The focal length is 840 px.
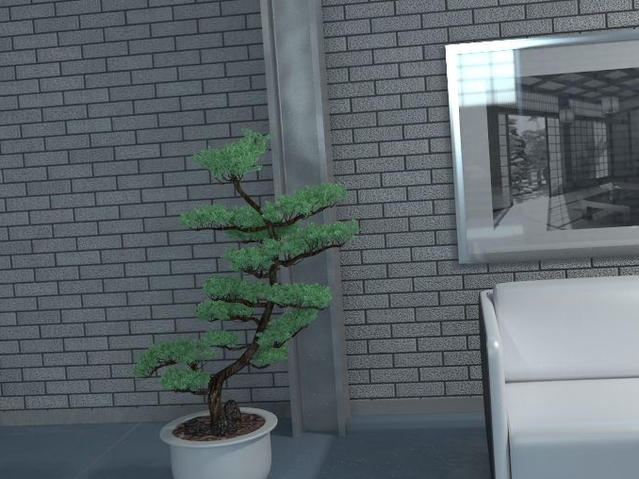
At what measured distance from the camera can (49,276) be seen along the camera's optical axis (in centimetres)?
424

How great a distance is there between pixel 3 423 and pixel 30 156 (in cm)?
137

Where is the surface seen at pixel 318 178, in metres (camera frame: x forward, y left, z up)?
(3.75, 0.01, 0.27)

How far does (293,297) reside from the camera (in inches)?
112

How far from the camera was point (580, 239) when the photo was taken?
3782 millimetres

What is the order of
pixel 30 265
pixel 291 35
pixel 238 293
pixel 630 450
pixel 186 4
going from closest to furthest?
pixel 630 450
pixel 238 293
pixel 291 35
pixel 186 4
pixel 30 265

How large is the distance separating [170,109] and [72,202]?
2.23ft

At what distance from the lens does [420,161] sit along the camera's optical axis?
3878 millimetres

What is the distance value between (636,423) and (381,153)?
5.96 ft

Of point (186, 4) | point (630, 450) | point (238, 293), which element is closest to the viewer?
point (630, 450)

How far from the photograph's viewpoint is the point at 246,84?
398 centimetres

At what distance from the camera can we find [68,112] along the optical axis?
4.13 m

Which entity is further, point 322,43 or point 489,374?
point 322,43

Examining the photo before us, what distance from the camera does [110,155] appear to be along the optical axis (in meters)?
4.12

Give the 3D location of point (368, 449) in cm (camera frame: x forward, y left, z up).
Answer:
(358, -21, -89)

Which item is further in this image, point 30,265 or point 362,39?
point 30,265

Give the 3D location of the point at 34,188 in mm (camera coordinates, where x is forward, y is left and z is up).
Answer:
(4202, 1414, 257)

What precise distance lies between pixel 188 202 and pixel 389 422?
1.42m

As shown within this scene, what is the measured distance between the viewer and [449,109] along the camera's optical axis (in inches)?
151

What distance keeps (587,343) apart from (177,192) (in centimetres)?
206

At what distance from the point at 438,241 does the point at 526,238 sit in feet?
1.32

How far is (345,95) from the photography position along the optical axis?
3903mm
